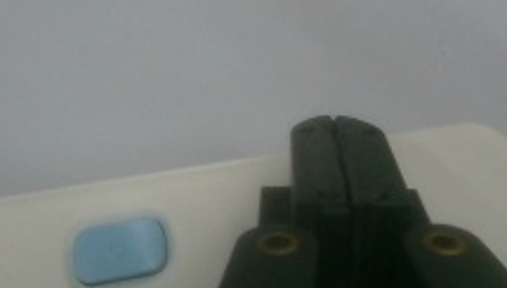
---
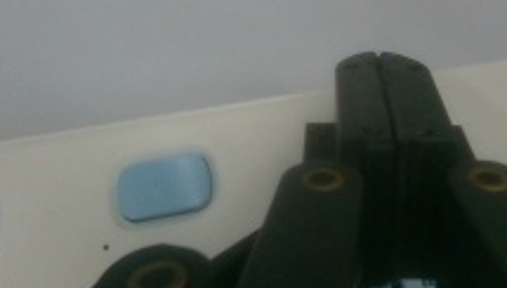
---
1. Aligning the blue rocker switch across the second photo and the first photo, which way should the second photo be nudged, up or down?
down
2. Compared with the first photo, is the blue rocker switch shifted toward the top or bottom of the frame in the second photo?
top
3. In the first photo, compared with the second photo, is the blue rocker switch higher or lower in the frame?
lower
